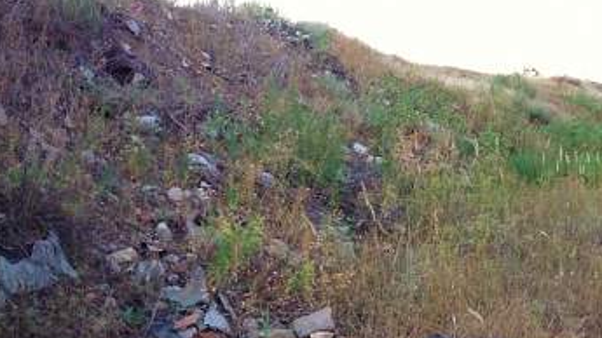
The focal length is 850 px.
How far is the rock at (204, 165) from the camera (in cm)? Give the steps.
Endpoints: (187, 155), (221, 173)
Physical size ≈ 23.6 cm
Size in pixels = √((221 − 187)² + (173 − 155)²) = 38 px
Depth = focal length × physical size ÷ size in pixels = 850 × 23.6 ÷ 38 = 527.9 cm
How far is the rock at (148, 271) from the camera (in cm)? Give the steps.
Endpoints: (134, 271), (165, 271)
Physical size ≈ 14.0 cm
Size in pixels = 165 − 134 = 31 px
Depth = focal length × physical size ÷ size in pixels = 850 × 14.0 ÷ 31 = 383.9 cm
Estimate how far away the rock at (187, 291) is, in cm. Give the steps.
Endpoints: (162, 299), (204, 273)
Physical size ≈ 22.2 cm
Size in pixels = √((204 − 162)² + (299 − 273)²) = 49 px
Depth = focal length × physical size ÷ size in pixels = 850 × 22.2 ÷ 49 = 385.1 cm
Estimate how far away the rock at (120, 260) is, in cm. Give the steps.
Endpoints: (108, 264), (138, 254)
Physical size ≈ 14.4 cm
Size in pixels = √((138 − 108)² + (264 − 254)²) = 32 px
Depth = focal length × physical size ÷ size in pixels = 850 × 14.4 ÷ 32 = 382.5 cm
